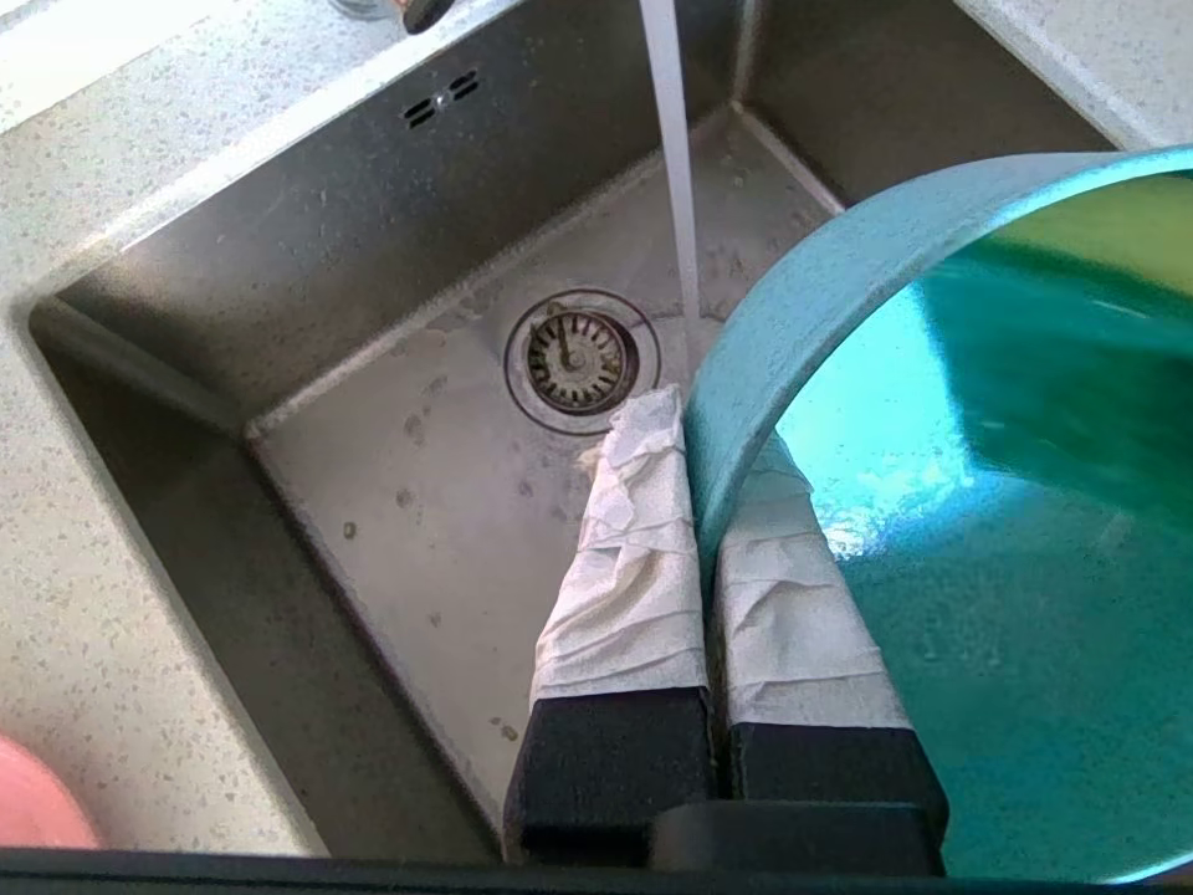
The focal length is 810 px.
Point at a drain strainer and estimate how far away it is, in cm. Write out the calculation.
Position in the image: (582, 339)
Edges: (523, 409), (636, 308)
Size in the image = √((636 − 523)² + (409 − 308)²) = 152 px
Real size ≈ 11.4 cm
Distance = focal length × real size ÷ size in the image = 810 × 11.4 ÷ 152 = 60.8 cm
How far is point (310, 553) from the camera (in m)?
0.559
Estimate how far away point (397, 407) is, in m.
0.594
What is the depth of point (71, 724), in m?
0.328
